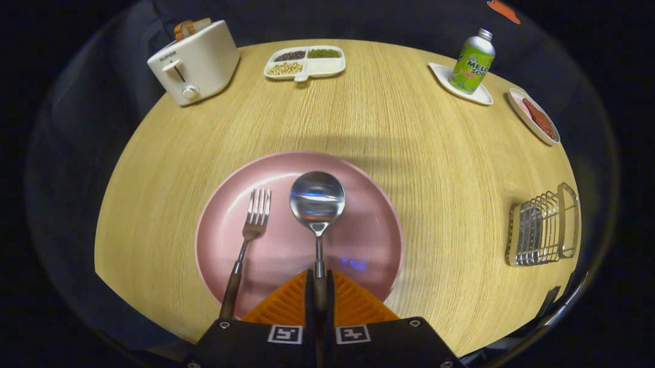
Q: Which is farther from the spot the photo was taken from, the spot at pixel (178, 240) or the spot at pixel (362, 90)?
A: spot at pixel (362, 90)
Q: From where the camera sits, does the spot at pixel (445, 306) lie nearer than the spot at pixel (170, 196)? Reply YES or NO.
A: YES.
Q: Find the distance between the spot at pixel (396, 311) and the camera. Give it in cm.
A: 16.7
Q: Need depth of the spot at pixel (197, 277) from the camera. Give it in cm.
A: 18.7
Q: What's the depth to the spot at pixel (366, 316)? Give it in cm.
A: 7.9
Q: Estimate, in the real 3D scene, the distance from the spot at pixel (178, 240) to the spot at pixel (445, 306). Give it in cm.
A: 34.9
